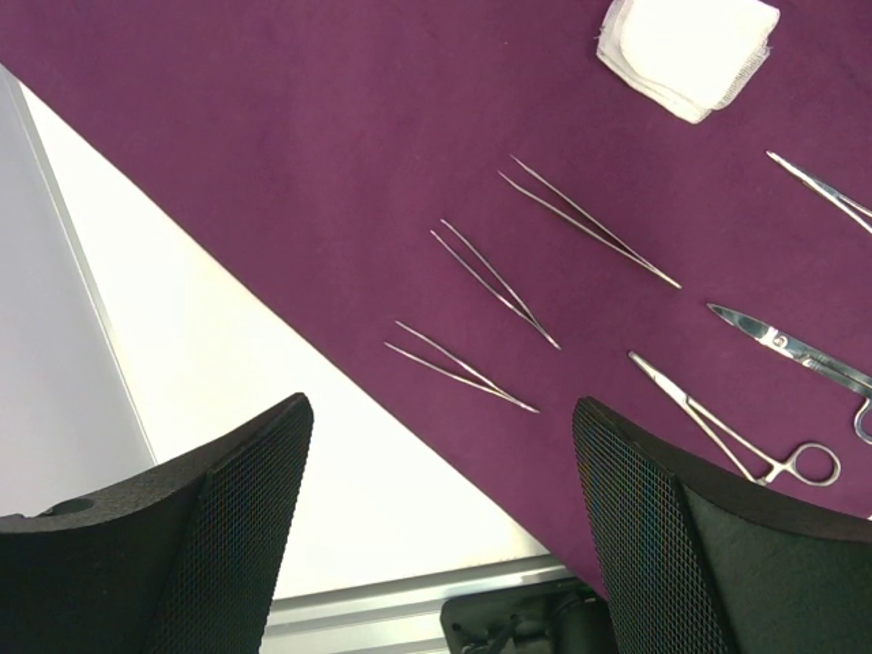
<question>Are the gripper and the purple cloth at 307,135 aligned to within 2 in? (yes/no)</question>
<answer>no</answer>
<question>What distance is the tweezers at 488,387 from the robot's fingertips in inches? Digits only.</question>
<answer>7.0</answer>
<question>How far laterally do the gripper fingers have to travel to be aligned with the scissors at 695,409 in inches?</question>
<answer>5.9 to the right</answer>
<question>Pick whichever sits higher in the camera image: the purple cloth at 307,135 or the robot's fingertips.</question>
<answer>the purple cloth at 307,135</answer>
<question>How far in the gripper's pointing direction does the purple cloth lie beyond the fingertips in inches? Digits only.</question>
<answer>8.0</answer>
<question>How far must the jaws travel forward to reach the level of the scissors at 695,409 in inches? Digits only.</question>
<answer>3.4</answer>
